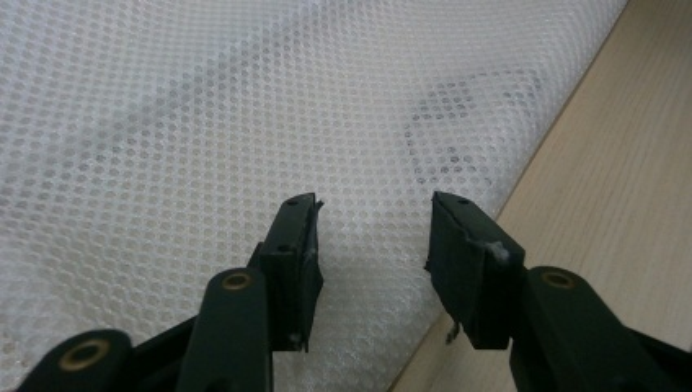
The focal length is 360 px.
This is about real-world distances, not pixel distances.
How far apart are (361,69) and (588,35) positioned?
0.125 metres

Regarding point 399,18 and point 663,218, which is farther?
point 399,18

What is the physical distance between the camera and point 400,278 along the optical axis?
0.126m

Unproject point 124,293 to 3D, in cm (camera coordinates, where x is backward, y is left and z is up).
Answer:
(-12.3, 7.7, -3.4)

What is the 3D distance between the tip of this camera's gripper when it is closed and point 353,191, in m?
0.035

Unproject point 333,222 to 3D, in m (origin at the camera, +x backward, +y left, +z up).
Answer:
(-0.140, 0.005, -0.010)

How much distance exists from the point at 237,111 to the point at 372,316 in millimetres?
106

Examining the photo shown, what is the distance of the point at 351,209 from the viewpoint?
14.3 centimetres

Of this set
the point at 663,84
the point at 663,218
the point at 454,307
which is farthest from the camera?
the point at 663,84

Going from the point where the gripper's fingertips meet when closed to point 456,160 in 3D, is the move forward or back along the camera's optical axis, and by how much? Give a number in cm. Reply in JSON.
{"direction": "forward", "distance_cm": 3.7}

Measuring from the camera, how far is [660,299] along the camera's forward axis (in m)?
0.133

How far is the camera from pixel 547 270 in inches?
2.81

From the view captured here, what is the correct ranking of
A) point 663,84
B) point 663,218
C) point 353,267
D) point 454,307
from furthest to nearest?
1. point 663,84
2. point 663,218
3. point 353,267
4. point 454,307

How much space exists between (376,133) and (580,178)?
0.303 feet

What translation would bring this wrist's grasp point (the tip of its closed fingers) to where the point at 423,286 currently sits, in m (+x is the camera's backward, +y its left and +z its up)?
(-0.005, -0.016, -0.023)

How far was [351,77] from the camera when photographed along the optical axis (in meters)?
0.176

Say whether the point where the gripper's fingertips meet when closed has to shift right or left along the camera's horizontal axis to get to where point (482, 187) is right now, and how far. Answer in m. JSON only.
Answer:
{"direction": "right", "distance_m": 0.046}

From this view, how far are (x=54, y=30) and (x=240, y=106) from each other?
0.095 metres

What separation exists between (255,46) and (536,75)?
0.454 feet

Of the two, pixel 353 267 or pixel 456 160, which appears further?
pixel 456 160

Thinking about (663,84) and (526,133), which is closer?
(526,133)

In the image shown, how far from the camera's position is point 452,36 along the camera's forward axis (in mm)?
194

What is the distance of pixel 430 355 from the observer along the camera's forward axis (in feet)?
0.405

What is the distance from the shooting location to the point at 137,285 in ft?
0.411

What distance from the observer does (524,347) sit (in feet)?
0.223

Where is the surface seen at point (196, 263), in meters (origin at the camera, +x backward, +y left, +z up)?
(-0.130, 0.055, -0.025)

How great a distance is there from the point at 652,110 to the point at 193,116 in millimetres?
222
